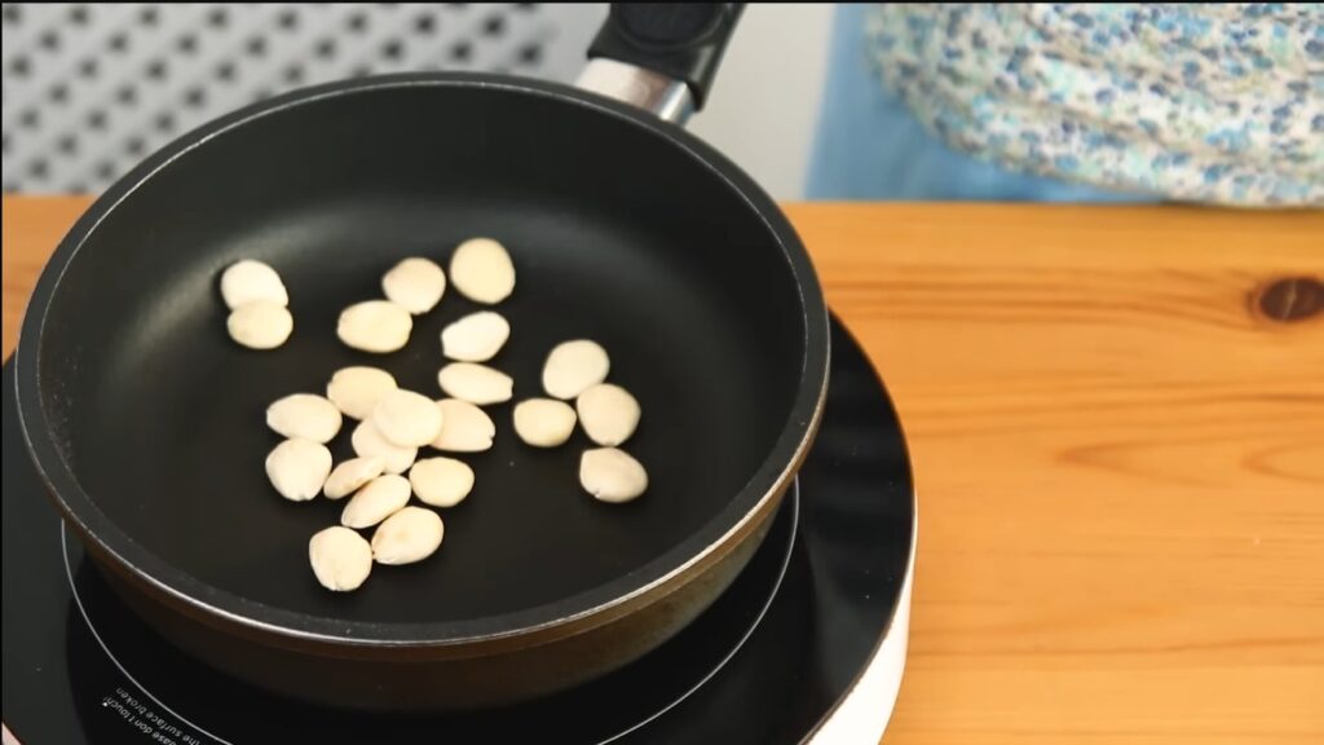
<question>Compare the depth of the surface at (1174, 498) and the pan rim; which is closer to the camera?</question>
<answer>pan rim</answer>
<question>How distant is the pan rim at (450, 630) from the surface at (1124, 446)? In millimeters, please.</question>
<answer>284</answer>
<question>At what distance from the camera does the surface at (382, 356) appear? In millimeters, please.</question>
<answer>757</answer>
